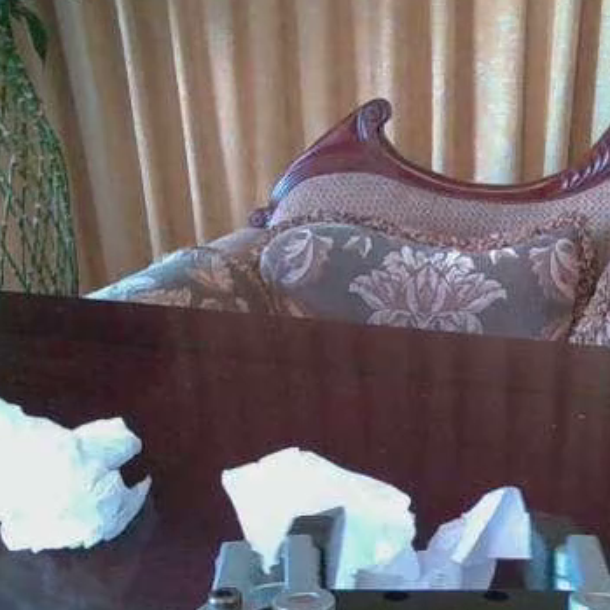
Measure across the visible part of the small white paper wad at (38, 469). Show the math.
Actual span ≈ 5.0 cm
Opposite edges: (19, 549), (50, 420)
Apparent span = √((50 - 19)² + (549 - 420)²) = 133 px
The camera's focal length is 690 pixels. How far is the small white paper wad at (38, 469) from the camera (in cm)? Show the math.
Distance from the camera = focal length · actual span / apparent span = 690 · 5.0 / 133 = 25.9 cm
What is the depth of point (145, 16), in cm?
221.0
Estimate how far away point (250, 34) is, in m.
2.129
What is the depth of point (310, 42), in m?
2.082
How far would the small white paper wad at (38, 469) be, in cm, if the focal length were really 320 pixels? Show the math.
Distance from the camera = focal length · actual span / apparent span = 320 · 5.0 / 133 = 12.0 cm
